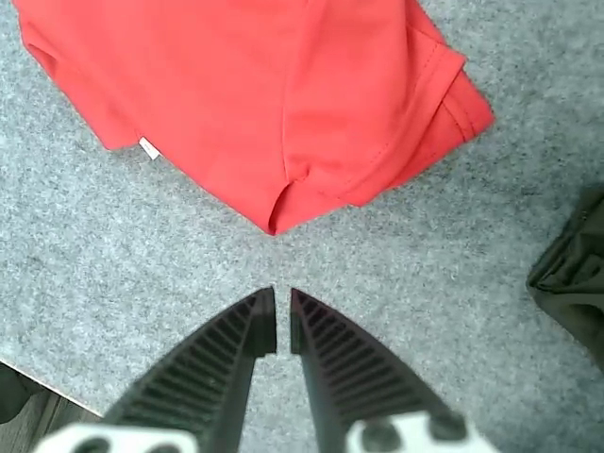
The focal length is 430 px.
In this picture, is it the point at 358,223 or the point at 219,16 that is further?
the point at 358,223

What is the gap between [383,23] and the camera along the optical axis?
0.202m

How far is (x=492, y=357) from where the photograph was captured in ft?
0.797

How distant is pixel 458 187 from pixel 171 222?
170 mm

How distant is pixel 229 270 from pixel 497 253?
155 millimetres

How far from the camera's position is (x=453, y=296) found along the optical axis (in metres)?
0.243

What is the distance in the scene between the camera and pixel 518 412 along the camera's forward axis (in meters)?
0.244

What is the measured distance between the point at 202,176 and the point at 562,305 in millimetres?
207

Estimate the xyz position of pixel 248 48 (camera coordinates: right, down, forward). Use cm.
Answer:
(-2.4, -8.3, 19.9)

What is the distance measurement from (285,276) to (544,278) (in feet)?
0.474

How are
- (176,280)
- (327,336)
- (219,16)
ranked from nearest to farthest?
(327,336) → (219,16) → (176,280)

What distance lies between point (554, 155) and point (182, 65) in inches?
7.78

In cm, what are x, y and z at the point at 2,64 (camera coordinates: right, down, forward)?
(-18.7, -10.2, 26.5)

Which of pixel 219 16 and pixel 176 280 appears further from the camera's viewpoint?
pixel 176 280

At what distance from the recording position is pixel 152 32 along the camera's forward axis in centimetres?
20.1

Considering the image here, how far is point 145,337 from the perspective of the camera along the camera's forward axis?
27.2 cm

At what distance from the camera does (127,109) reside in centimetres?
21.7

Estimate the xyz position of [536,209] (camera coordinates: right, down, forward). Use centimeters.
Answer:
(12.8, -0.9, 23.3)

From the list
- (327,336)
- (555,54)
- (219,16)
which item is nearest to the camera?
(327,336)

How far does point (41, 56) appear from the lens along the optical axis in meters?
0.241

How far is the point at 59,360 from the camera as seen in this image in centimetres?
28.2

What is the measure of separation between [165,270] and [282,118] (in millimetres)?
125

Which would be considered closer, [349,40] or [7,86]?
[349,40]
